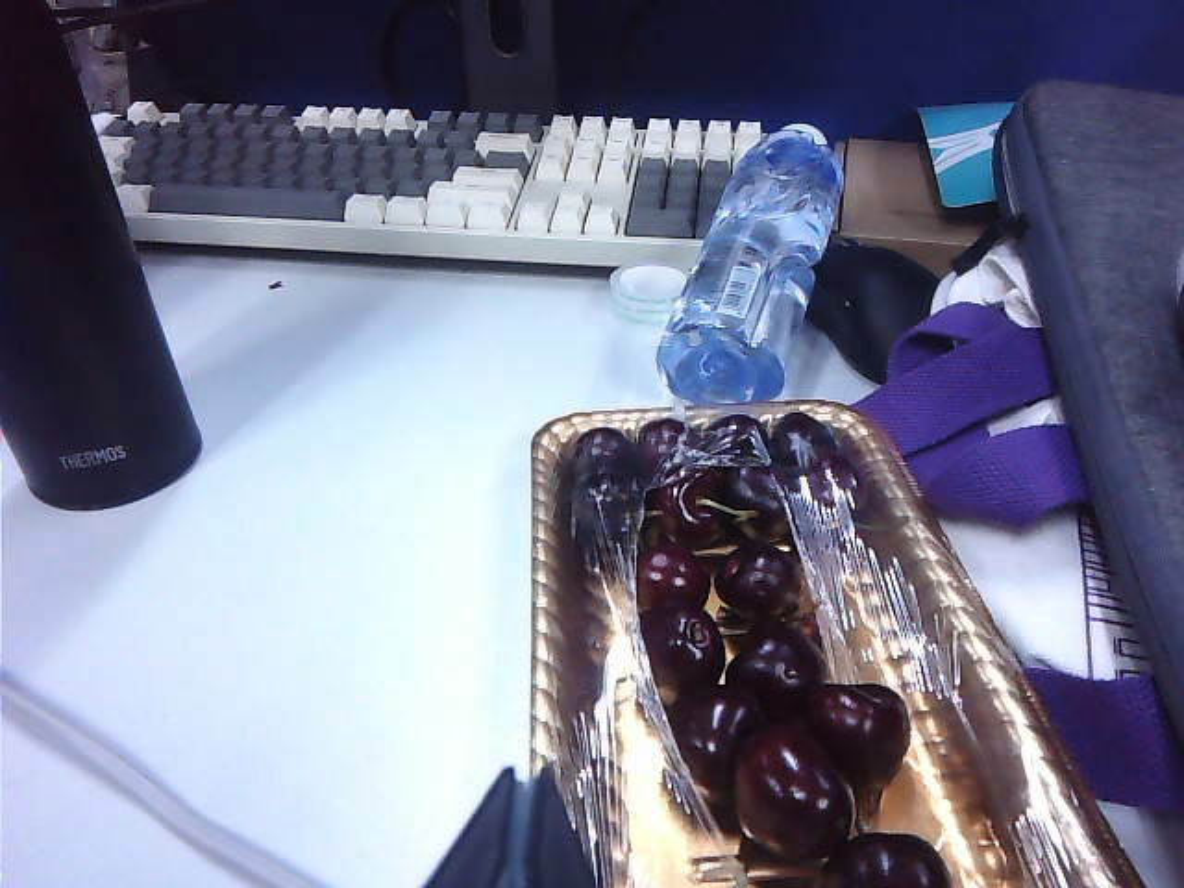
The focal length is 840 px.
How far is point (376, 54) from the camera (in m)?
0.654
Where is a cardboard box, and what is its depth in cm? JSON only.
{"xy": [894, 211], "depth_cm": 49.6}
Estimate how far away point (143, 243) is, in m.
0.527
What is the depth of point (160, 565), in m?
0.307
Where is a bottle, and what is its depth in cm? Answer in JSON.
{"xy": [737, 315], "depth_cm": 34.1}
